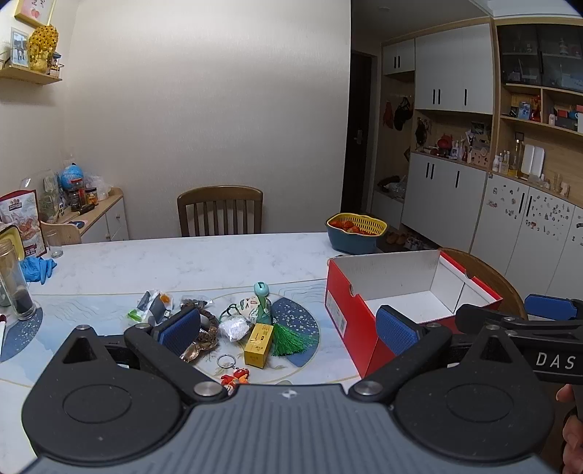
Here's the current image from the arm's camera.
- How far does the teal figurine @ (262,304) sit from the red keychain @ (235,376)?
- 151 mm
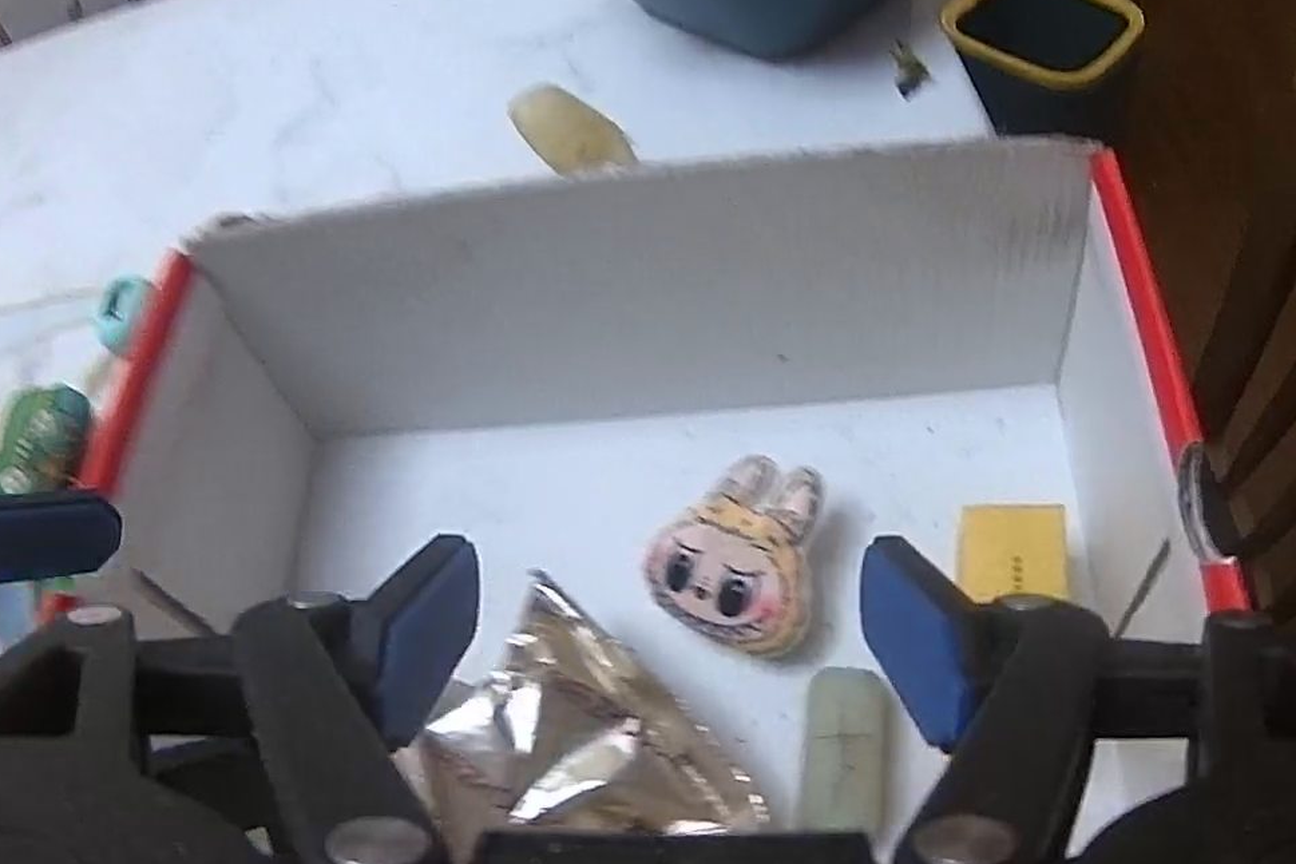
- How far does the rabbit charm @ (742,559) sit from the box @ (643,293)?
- 85 mm
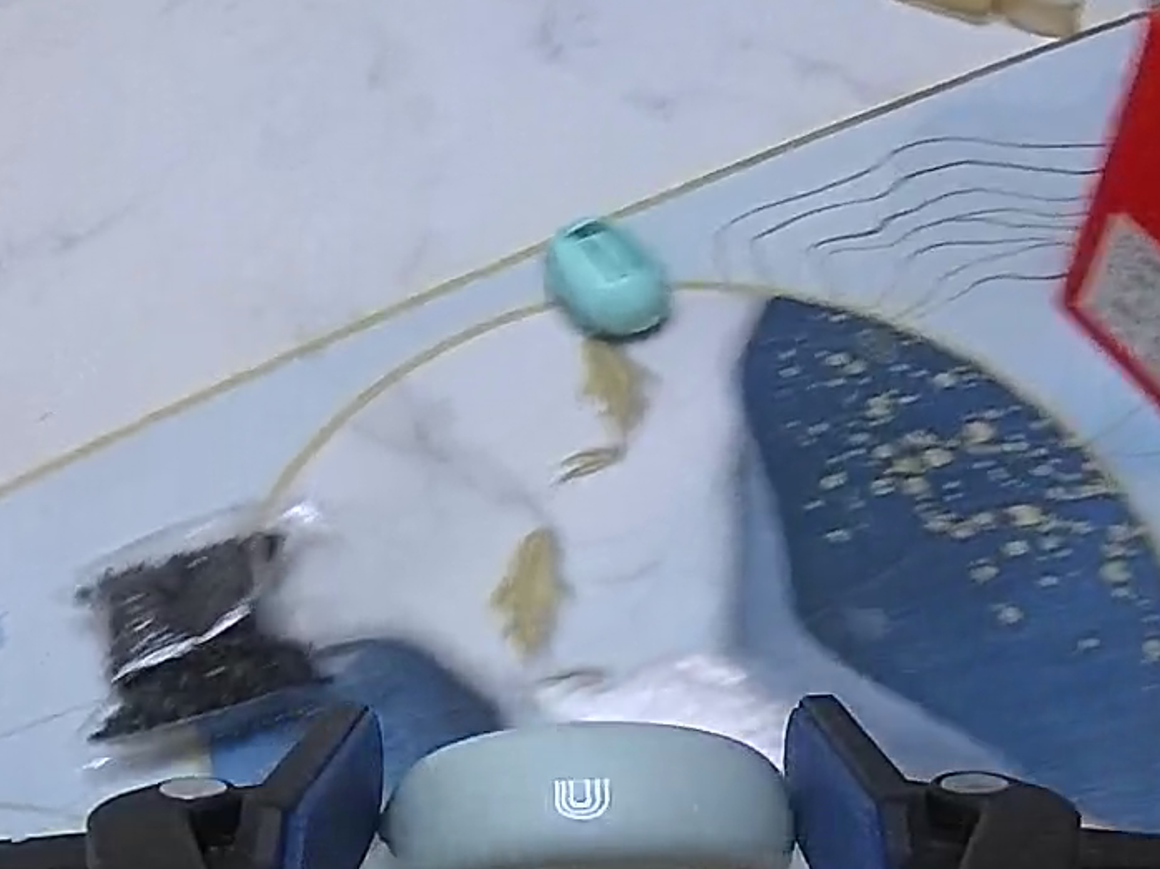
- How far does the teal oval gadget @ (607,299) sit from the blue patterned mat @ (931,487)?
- 103 mm
